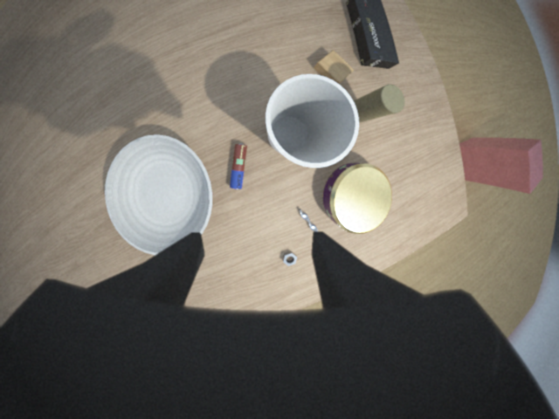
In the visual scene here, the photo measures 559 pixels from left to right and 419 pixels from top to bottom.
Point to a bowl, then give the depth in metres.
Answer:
(157, 193), 0.244 metres

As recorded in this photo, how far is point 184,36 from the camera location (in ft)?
0.677

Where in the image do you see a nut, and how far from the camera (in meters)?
(289,262), 0.285 meters

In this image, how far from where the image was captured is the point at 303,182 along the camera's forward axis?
0.269m

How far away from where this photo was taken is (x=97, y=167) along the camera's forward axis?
22.7 cm

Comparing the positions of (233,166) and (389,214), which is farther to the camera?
(389,214)

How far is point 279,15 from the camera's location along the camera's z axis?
215 mm

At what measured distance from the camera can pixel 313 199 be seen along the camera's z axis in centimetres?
27.5

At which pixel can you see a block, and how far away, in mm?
(334, 67), 222 mm

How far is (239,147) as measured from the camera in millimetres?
236

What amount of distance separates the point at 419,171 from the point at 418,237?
0.351 feet

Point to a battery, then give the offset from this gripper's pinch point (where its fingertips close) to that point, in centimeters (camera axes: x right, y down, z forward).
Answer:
[238, 166], offset (-3.5, -6.3, 14.1)

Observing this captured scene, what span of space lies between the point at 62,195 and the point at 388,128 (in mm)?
481

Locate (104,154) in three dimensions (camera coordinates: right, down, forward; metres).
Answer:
(-0.228, -0.072, 0.225)

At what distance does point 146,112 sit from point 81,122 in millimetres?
111

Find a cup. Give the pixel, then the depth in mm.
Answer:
(312, 120), 225 mm

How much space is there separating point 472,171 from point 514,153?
1.182 ft

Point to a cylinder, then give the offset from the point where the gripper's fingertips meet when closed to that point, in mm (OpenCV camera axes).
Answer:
[380, 103], offset (103, -113, 78)

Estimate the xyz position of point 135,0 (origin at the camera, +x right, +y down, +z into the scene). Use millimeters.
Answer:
(-209, -304, 175)

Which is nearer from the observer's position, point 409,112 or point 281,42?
point 281,42

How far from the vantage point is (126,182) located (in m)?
0.227

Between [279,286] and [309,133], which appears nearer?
[309,133]

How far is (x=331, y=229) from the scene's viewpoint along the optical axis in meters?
0.288
